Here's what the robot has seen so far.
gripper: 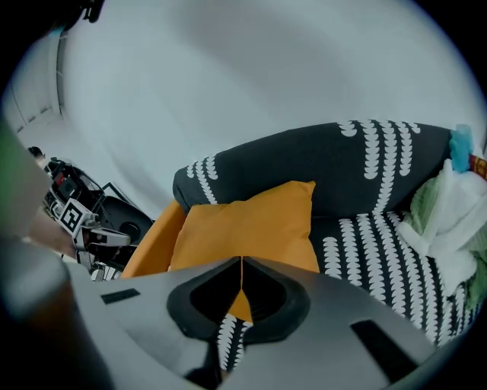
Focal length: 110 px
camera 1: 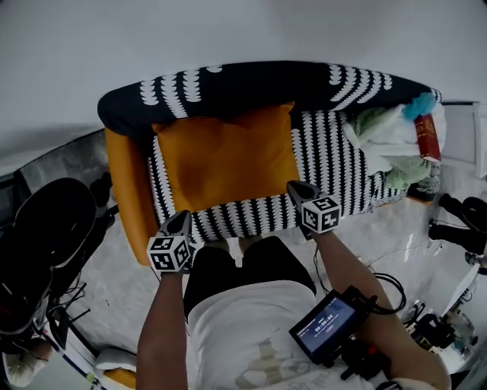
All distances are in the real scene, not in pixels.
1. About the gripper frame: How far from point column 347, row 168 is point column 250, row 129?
29.6 cm.
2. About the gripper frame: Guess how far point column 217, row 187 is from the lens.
41.1 cm.
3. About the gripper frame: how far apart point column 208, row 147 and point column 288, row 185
31.1 cm.
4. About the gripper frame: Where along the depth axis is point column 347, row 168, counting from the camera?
23.7 cm.
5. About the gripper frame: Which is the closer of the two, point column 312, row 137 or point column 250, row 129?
Point column 312, row 137.
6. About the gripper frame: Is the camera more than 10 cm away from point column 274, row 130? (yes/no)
Yes.
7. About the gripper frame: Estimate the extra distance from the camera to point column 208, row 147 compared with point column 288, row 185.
11.6 cm.
